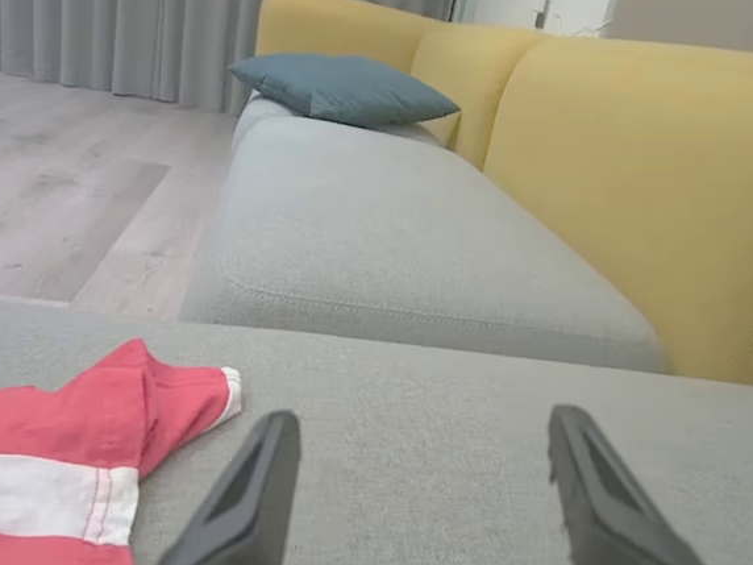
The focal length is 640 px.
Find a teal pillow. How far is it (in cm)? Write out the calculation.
Pixel: (348, 90)
Edges: (229, 67), (457, 109)
Apparent size = sqrt((457 - 229)^2 + (109 - 67)^2) = 232 px
Physical size ≈ 64.8 cm
Distance from the camera = focal length * physical size / apparent size = 640 * 64.8 / 232 = 178.8 cm
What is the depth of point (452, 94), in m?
1.980
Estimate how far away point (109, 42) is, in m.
3.243
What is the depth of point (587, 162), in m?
1.124
